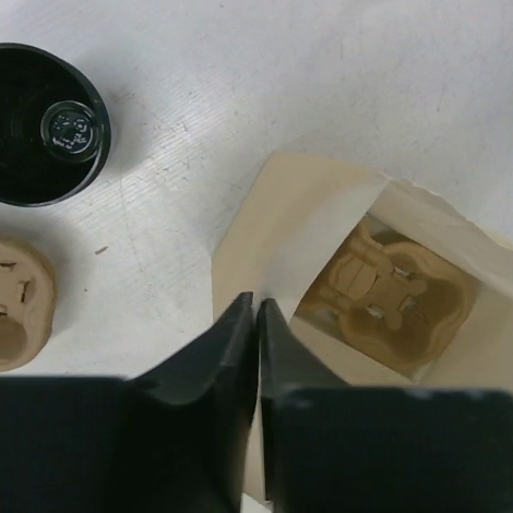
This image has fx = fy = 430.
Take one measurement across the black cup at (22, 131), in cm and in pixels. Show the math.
Real span ≈ 8.8 cm
Edges: (22, 45), (22, 205)
Apparent span = 205 − 45 = 160 px
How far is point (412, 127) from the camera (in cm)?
38.1
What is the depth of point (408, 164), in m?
0.39
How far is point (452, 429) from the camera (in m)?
0.03
